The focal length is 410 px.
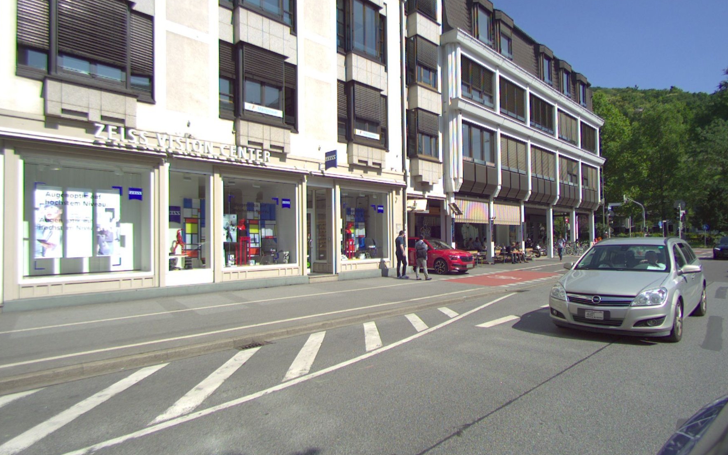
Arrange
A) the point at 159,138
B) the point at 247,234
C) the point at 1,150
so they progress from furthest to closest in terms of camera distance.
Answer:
the point at 247,234 > the point at 159,138 > the point at 1,150

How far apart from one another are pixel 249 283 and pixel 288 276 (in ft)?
4.66

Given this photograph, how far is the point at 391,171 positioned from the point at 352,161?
90.9 inches

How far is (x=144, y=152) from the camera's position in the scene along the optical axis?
10.2m

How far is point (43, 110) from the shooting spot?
9.10m

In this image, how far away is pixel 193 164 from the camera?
11.3 metres

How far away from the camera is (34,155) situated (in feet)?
29.5

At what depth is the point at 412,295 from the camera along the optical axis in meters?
11.2

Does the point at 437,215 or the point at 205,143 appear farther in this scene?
the point at 437,215

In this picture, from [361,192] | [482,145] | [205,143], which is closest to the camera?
[205,143]

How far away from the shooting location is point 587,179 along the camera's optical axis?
1330 inches

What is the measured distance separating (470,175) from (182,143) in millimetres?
14315

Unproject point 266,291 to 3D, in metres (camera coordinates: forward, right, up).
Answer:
(11.67, -2.80, -1.77)

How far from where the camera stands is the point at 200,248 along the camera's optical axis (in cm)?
1250

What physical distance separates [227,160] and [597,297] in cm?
974

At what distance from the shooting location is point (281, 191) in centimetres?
1451

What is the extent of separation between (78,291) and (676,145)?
9021 cm

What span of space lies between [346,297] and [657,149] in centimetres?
8041

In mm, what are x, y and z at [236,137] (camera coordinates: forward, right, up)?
(12233, -3809, 2597)

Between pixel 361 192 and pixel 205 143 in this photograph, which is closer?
pixel 205 143

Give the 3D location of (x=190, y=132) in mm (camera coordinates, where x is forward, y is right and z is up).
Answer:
(11345, -4817, 2543)

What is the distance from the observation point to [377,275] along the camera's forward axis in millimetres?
15881
